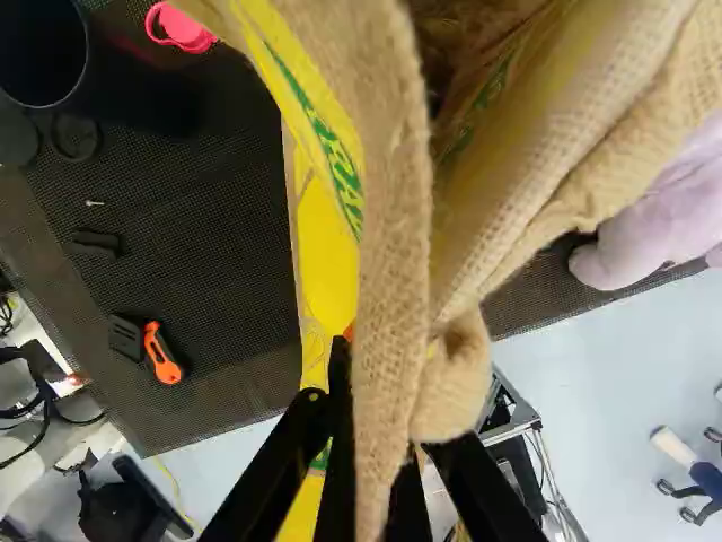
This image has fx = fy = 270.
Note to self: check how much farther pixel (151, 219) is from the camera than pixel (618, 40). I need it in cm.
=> That's about 28.8 centimetres.
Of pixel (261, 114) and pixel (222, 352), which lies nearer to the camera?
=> That would be pixel (261, 114).
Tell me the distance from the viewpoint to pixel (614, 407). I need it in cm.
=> About 123.1 centimetres.
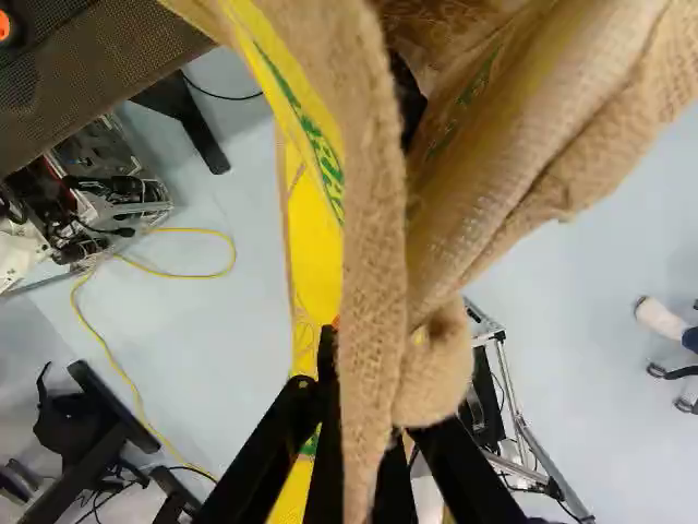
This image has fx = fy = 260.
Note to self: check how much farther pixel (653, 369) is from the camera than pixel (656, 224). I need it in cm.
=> That's about 17.9 centimetres.
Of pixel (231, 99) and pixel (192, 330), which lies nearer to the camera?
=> That would be pixel (231, 99).
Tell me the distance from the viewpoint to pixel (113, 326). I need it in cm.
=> About 115.6 centimetres.
